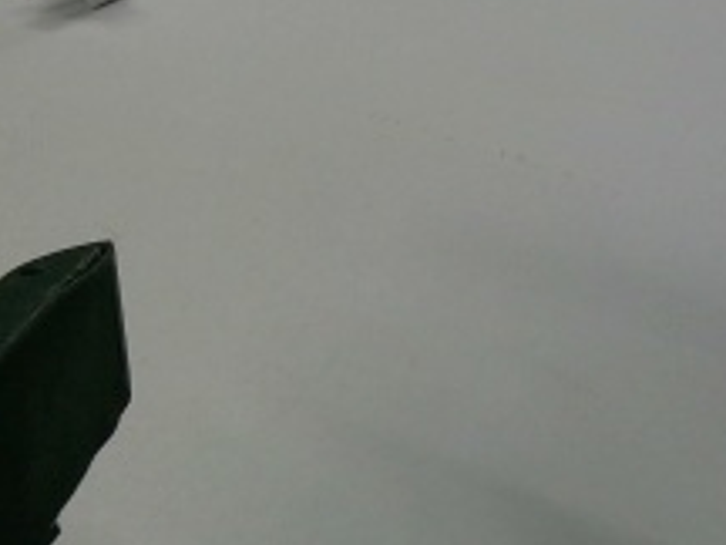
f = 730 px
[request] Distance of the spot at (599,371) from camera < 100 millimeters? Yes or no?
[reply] no
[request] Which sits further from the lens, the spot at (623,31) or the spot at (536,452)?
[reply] the spot at (623,31)
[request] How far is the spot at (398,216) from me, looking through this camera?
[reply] about 196 millimeters
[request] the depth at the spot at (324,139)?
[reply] about 222 millimeters
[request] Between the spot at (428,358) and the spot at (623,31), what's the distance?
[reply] about 146 millimeters
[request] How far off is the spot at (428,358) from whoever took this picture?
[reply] about 165 millimeters
